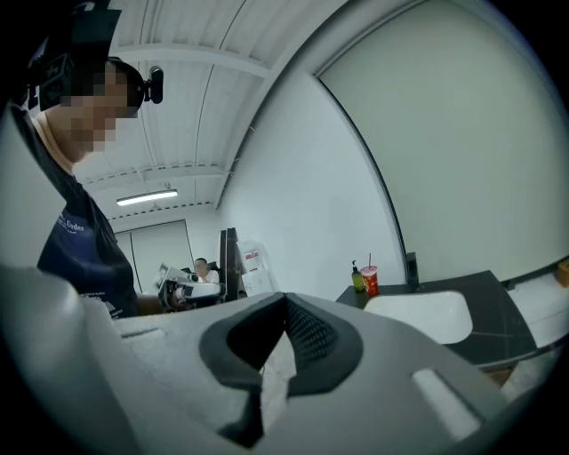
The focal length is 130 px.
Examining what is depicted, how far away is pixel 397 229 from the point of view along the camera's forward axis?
2.227 feet

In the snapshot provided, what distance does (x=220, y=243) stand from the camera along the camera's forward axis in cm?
261.6

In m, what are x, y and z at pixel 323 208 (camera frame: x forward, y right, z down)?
(0.961, 0.287, -0.133)

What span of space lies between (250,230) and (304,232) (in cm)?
117.3

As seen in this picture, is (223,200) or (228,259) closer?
(228,259)

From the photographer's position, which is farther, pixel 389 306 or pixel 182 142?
pixel 182 142

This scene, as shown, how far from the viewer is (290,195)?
122.1 centimetres

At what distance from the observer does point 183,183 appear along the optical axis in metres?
2.361

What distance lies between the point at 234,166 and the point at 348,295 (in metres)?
2.521

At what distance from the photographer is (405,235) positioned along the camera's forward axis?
0.653 meters

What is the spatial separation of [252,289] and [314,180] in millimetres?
1487

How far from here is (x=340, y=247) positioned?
0.904 metres

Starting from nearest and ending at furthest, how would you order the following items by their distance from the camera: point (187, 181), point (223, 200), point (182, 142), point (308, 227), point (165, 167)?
point (308, 227), point (182, 142), point (165, 167), point (187, 181), point (223, 200)

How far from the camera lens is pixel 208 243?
357.1 centimetres

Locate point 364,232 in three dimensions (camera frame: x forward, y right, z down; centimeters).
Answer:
(74.7, 48.7, 3.7)

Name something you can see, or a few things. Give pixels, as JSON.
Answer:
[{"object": "basin", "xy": [418, 315]}]

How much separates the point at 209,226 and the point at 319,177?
372.0 cm

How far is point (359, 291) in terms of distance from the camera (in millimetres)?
655
